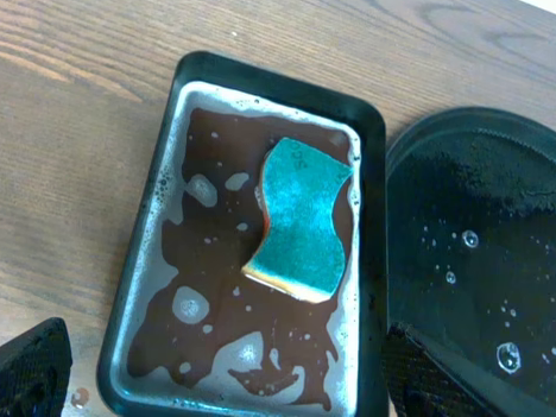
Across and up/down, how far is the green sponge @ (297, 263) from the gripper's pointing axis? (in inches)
right: 2.0 in, down: 3.5 in
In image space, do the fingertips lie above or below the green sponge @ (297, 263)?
below
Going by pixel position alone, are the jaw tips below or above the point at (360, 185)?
below
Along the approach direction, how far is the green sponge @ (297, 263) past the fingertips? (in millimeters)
approx. 162 mm
